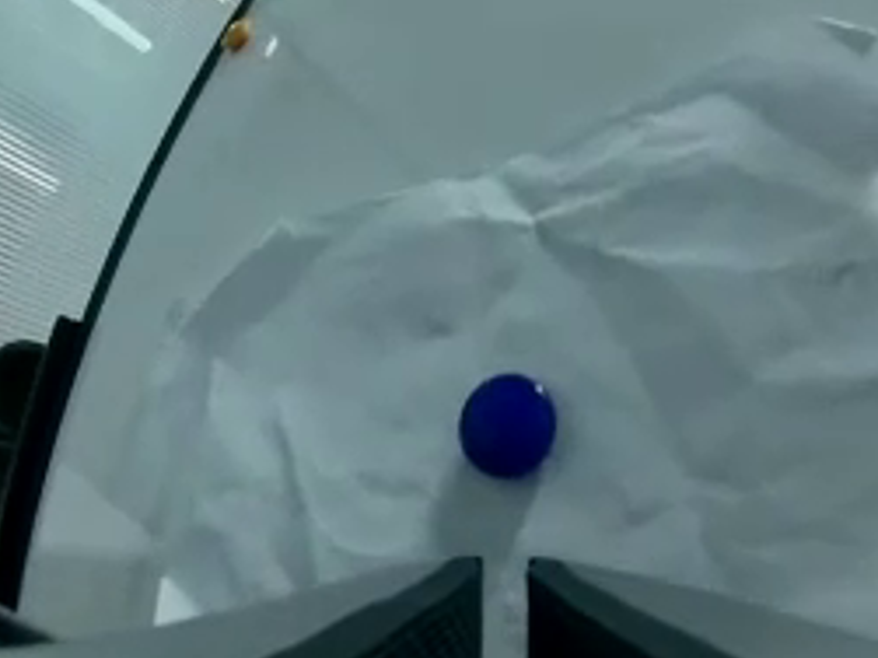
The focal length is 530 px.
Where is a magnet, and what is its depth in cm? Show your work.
Position in the image: (512, 425)
Opposite edges: (507, 376), (507, 481)
Span in the image = 481 - 376 = 105 px
True span ≈ 2.9 cm
Distance from the camera = focal length * true span / span in the image = 530 * 2.9 / 105 = 14.6 cm
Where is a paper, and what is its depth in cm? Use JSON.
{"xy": [802, 316], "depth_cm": 12.2}
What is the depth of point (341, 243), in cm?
21.1
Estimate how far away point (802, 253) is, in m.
0.127
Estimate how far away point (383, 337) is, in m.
0.183
